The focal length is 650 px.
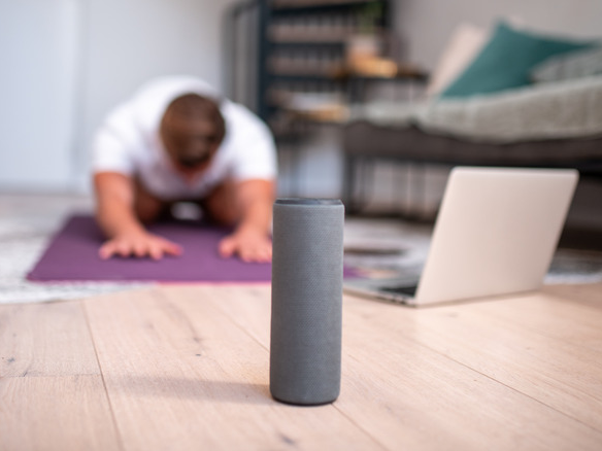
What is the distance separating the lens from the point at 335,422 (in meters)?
0.59

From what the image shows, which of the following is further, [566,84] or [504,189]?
[566,84]

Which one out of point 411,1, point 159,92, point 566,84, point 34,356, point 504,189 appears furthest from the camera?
point 411,1

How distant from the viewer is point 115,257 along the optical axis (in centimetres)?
154

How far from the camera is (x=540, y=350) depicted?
2.88 ft

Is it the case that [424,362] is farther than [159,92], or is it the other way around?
[159,92]

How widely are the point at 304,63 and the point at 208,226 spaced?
8.63 feet

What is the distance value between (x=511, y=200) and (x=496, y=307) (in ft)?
0.64

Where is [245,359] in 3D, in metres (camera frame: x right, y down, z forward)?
(-0.07, 0.16, 0.79)

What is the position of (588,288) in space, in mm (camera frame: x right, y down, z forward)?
(606, 134, 1393)

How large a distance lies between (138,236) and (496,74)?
1663 mm

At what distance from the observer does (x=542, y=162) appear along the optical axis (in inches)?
69.5

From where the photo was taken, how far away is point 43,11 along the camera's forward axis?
469 centimetres

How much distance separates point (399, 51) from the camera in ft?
14.7

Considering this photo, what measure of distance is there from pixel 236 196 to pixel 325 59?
303 cm

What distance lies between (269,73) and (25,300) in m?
3.77

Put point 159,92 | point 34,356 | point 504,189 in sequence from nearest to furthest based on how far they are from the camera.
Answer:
point 34,356 < point 504,189 < point 159,92

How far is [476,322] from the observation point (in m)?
1.04

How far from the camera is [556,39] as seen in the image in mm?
2590

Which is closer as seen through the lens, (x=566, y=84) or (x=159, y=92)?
(x=566, y=84)

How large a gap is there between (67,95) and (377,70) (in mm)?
2681

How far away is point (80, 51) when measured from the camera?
4858 mm

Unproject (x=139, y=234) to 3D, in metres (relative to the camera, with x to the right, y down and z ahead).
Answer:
(-0.41, 0.02, 1.64)
